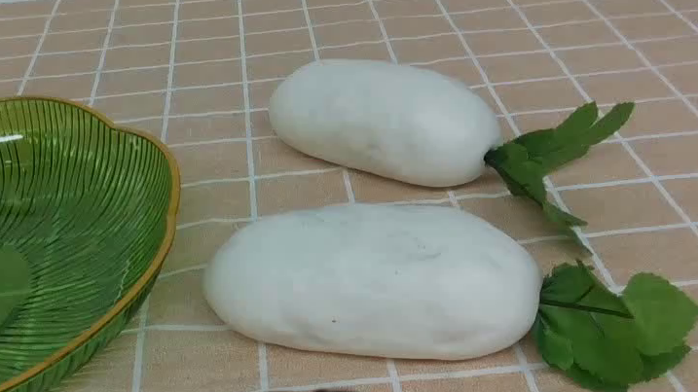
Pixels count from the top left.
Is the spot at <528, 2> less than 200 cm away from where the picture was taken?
Yes
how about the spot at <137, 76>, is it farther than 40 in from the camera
No
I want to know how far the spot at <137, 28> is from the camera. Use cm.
63.2
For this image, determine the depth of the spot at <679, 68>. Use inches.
21.1
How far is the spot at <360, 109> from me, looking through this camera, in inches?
16.8
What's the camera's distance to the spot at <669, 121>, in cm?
48.4
